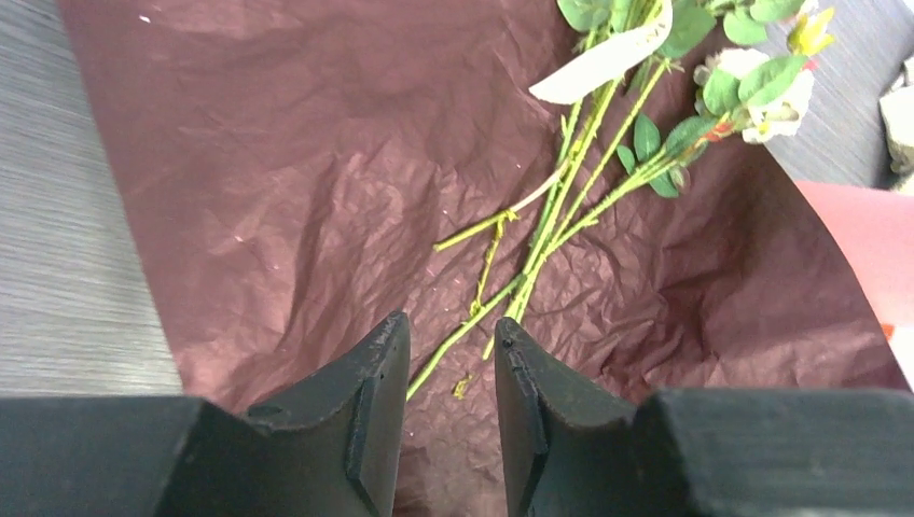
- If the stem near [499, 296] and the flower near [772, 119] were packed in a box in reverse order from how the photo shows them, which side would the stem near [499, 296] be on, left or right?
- right
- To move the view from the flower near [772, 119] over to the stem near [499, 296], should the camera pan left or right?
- left
